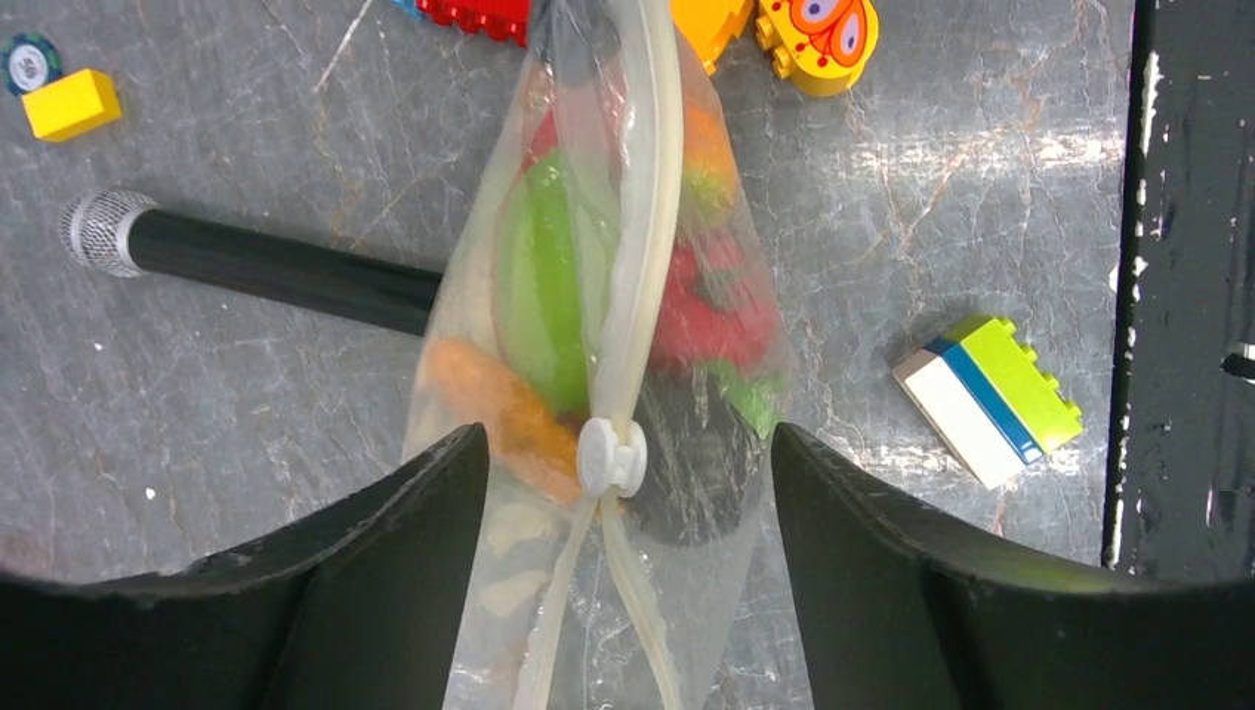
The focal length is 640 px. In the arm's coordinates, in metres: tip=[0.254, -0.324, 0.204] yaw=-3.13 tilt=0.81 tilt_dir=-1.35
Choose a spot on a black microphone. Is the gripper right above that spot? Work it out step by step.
Black microphone: at (123, 237)
Where the gripper would land: (629, 436)
Offset right in the picture ≈ -0.305 m
Offset up in the picture ≈ 0.066 m
Picture right, in the arm's axes = (cos(yaw), sin(yaw)) = (cos(-3.13), sin(-3.13)) = (-1.000, -0.012)
Picture up, in the arm's axes = (-sin(yaw), cos(yaw)) = (0.012, -1.000)
Move = offset right × picture right + offset up × picture up = -0.305 × (-1.000, -0.012) + 0.066 × (0.012, -1.000) = (0.306, -0.062) m
New position = tip + move = (0.254, -0.324) + (0.306, -0.062) = (0.560, -0.386) m
Length of the move = √(0.306² + (-0.062)²) = 0.312 m
Lined up (within 0.02 m)? 0.312 ≥ 0.02, so no
